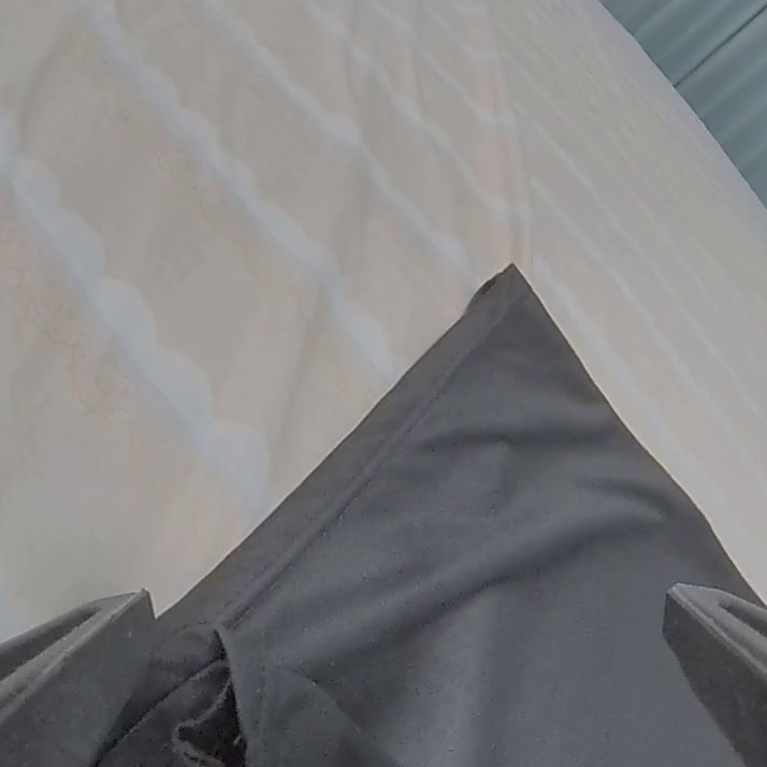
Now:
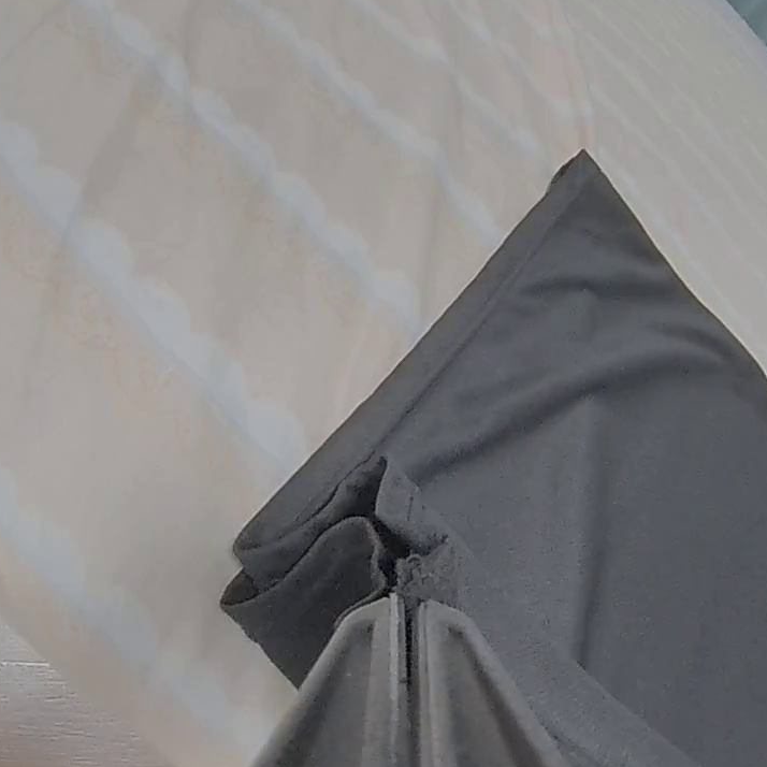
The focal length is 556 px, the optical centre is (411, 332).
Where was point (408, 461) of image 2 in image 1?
[231, 683]
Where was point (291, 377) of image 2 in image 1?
[69, 571]
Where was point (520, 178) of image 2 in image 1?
[433, 295]
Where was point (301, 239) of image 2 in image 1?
[114, 373]
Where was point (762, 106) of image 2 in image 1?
[716, 211]
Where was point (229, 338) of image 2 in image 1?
out of view
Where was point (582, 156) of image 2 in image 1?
[511, 271]
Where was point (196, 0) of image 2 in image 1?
[58, 50]
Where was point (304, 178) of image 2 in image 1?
[136, 289]
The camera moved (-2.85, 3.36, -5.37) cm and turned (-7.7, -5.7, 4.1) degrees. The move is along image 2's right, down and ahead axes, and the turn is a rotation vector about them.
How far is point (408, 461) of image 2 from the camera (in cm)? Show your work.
Same point in image 1: (231, 683)
Lens distortion: too large to triangulate
Depth ≈ 19.5 cm
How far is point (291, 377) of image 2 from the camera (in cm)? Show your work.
Same point in image 1: (69, 571)
Lens distortion: too large to triangulate
Depth ≈ 19.1 cm
